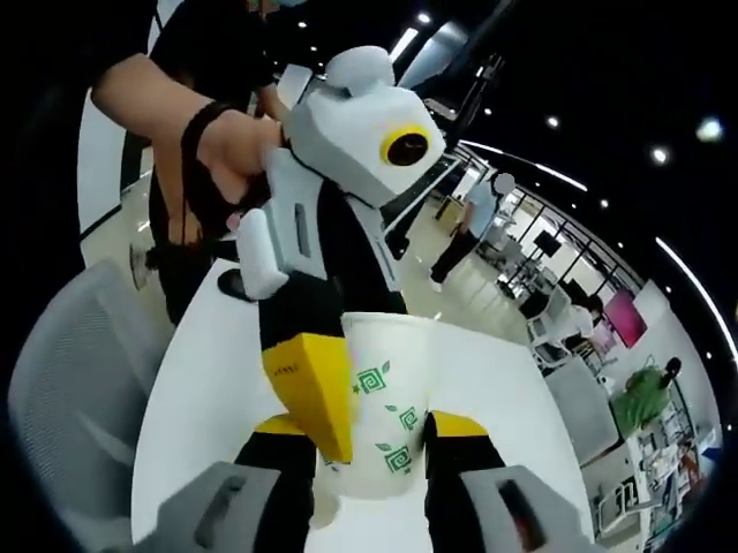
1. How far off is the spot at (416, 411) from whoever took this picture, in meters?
0.1 m
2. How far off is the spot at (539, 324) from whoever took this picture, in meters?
1.8 m
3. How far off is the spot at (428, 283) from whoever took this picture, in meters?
2.6 m
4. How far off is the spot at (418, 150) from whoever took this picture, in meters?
0.1 m
